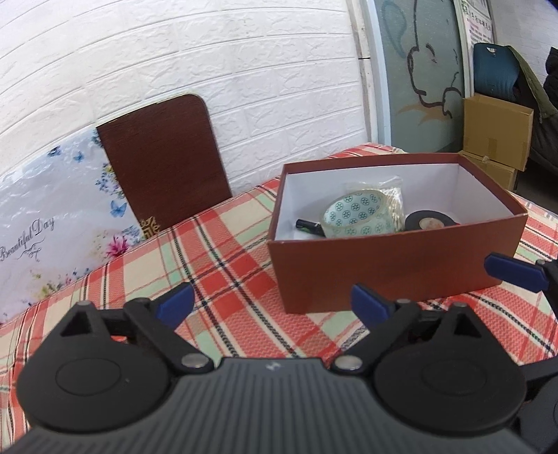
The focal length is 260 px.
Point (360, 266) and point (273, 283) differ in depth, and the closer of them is point (360, 266).
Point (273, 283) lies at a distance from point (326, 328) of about 0.097 metres.
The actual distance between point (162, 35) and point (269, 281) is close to 0.482 metres.
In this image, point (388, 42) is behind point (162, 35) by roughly 0.253 metres.
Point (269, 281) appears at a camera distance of 0.333 metres.
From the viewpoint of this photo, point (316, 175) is 0.370 metres away.
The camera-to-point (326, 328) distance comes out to 0.260 metres.
